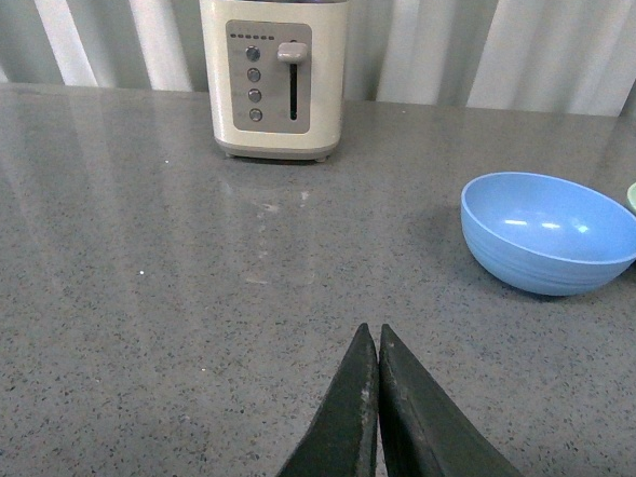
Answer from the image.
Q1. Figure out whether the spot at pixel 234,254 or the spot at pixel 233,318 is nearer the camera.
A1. The spot at pixel 233,318

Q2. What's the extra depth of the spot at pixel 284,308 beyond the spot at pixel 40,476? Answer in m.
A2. 0.102 m

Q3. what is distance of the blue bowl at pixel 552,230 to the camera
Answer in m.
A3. 0.377 m

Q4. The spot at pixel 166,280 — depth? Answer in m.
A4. 0.333 m

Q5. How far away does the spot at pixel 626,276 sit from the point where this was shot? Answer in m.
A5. 0.353 m

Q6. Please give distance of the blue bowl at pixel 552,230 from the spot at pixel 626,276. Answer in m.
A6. 0.069 m

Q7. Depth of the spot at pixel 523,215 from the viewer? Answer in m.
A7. 0.388 m

